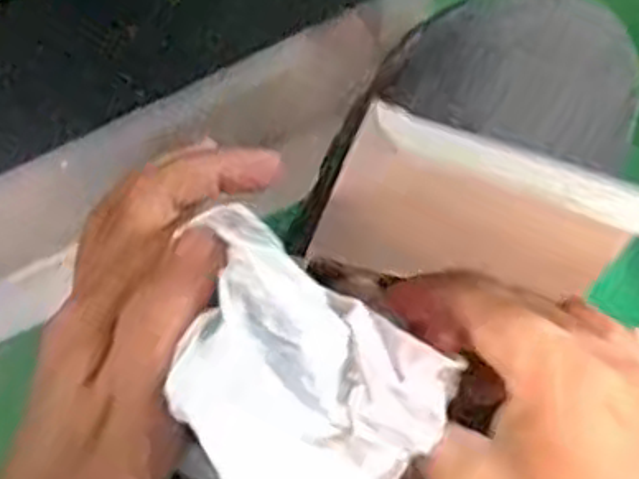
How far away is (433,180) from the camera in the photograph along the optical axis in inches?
13.39

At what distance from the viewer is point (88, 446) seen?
1.037ft

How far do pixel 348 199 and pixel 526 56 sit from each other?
191 mm

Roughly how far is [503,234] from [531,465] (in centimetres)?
8.6

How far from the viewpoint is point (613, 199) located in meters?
0.320

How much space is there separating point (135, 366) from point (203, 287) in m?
0.033

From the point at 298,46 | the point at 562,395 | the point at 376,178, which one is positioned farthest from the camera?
the point at 298,46

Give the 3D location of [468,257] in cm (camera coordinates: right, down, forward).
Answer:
(5.4, 0.7, 36.8)

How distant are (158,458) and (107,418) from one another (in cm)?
2.1

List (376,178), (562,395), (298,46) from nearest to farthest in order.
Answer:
(562,395) → (376,178) → (298,46)

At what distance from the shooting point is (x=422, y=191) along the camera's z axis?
34.8cm

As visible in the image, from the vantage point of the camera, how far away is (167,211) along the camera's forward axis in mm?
373

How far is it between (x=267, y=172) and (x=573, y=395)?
0.159 metres

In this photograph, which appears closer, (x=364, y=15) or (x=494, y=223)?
(x=494, y=223)

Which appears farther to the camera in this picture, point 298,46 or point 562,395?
point 298,46

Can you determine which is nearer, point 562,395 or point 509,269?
point 562,395

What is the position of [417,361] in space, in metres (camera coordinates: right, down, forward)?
(0.032, 0.040, 0.335)

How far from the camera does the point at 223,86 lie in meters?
0.991

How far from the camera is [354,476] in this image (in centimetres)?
33.4

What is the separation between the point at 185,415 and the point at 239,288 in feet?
0.142

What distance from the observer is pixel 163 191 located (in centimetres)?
37.8

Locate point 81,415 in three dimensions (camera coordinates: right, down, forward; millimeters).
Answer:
(-75, 55, 316)

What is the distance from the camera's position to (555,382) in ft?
1.006
